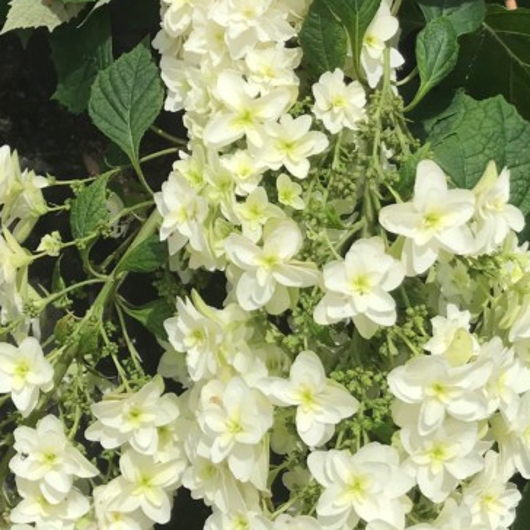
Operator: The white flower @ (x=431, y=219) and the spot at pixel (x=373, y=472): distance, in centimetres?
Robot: 9.7 centimetres
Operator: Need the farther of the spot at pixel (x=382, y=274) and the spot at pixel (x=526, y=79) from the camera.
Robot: the spot at pixel (x=526, y=79)
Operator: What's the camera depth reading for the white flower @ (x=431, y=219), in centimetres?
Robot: 75.8 centimetres
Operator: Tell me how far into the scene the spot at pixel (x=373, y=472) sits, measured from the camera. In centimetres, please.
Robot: 75.2 centimetres
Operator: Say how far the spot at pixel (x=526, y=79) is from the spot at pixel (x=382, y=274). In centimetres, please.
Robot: 17.4 centimetres
